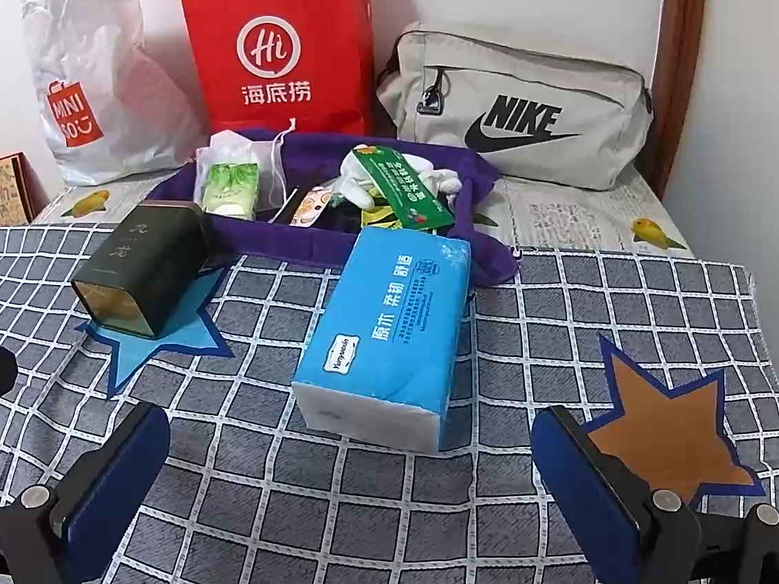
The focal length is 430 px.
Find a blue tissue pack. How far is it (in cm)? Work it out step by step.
Position in the image: (388, 329)
Opposite edges: (316, 328), (456, 346)
Apparent size = √((456 - 316)² + (346 - 328)²) = 141 px
Actual size ≈ 8.6 cm
Depth = focal length × actual size / apparent size = 430 × 8.6 / 141 = 26.2 cm
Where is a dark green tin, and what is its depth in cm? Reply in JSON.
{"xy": [145, 273], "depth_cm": 31.7}
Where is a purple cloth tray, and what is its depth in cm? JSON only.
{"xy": [315, 245], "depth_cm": 37.5}
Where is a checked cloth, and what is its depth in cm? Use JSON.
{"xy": [343, 540], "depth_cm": 21.5}
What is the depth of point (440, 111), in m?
0.475
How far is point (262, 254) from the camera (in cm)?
40.1
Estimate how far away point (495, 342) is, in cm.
31.2
